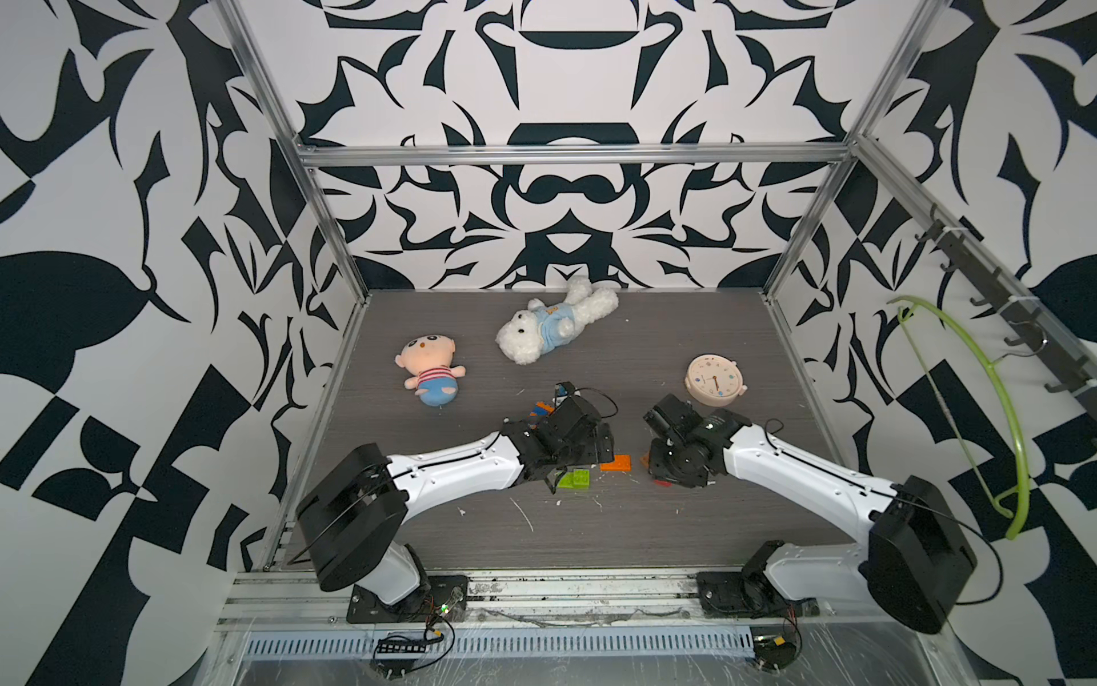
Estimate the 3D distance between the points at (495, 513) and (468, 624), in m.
0.18
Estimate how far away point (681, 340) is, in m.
1.13
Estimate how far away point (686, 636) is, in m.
0.72
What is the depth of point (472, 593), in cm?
76.1
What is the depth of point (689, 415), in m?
0.68
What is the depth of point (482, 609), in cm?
74.5
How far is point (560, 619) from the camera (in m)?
0.74
